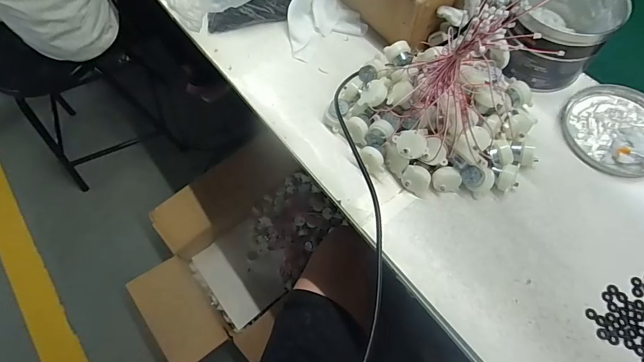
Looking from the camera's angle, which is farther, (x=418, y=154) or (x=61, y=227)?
(x=61, y=227)

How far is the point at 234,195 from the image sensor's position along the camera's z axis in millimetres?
1097

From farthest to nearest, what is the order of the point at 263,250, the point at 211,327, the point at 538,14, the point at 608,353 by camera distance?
the point at 263,250 → the point at 211,327 → the point at 538,14 → the point at 608,353

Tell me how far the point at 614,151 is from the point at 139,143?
4.263ft

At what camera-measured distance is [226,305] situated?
3.360ft

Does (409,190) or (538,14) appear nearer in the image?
(409,190)

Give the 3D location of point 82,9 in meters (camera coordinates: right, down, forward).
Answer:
(-0.520, -0.374, 0.799)

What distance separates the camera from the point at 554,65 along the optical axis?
45.7cm

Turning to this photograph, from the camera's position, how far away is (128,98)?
4.000ft

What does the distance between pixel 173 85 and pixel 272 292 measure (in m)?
0.758

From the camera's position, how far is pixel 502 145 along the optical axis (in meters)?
0.422

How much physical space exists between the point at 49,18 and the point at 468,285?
0.959 meters

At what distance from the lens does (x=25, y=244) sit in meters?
1.155

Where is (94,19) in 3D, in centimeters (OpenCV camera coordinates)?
(-50.9, -36.4, 82.5)

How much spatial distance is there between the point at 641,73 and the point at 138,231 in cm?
152.0

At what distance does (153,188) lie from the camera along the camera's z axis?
54.15 inches

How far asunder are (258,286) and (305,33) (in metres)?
0.717

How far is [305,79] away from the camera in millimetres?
517

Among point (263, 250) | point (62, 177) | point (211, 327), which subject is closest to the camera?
point (211, 327)

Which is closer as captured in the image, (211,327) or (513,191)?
(513,191)

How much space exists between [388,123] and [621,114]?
297mm

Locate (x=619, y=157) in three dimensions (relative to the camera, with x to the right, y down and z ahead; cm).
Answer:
(34.9, -2.7, 42.5)

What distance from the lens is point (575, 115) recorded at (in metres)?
0.462
